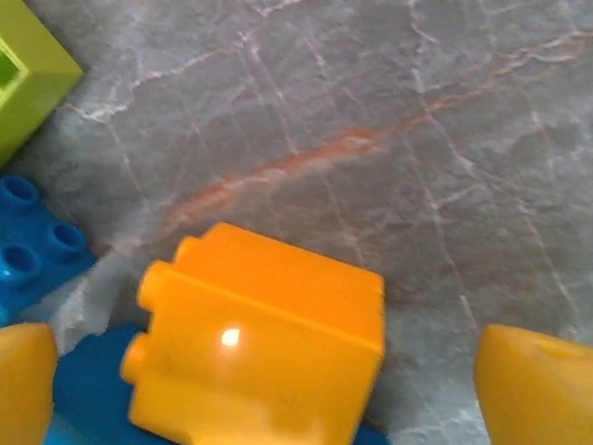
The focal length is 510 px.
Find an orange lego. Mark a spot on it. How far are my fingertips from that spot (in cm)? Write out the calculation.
Where the fingertips would meet: at (268, 350), depth ≈ 9.3 cm
Orange lego: at (253, 367), depth ≈ 8.8 cm
Ahead = object depth − fingertip depth = 8.8 − 9.3 = -0.5 cm
Right of the fingertips ≈ -0.3 cm
Down from the fingertips ≈ 0.1 cm
Total distance = √(ahead² + right² + down²) = √((-0.5)² + (-0.3)² + 0.1²) = 0.6 cm
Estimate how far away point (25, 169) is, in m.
0.126
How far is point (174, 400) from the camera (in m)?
0.091
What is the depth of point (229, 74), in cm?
11.1
